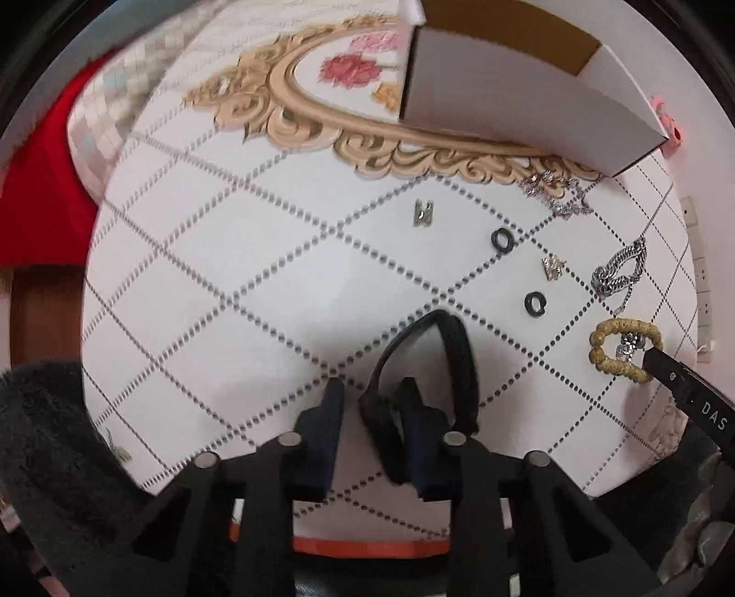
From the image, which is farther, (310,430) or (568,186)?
(568,186)

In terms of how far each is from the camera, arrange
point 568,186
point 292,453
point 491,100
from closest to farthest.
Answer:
point 292,453, point 491,100, point 568,186

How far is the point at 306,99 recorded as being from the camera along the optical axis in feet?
0.460

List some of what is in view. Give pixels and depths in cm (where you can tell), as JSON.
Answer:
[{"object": "thin sparkly chain", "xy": [555, 192]}, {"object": "open white cardboard box", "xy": [513, 95], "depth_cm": 10.4}, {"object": "black wristband", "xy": [447, 353], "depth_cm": 12.8}]

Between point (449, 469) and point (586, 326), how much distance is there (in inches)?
5.04

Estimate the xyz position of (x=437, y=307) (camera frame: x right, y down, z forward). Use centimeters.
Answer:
(3.2, -0.2, 13.1)

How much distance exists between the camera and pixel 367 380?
12.8cm

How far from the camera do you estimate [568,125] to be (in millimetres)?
111

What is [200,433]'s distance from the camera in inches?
4.84

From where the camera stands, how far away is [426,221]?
13.4cm

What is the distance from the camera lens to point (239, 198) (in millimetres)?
134

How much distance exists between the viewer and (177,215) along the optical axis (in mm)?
132

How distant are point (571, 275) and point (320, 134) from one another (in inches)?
6.62

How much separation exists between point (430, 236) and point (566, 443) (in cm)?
14.8

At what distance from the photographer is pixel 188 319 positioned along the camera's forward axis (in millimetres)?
128

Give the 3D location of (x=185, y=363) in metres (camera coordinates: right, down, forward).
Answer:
(-0.098, 0.027, 0.126)

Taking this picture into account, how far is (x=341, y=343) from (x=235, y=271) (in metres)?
0.065
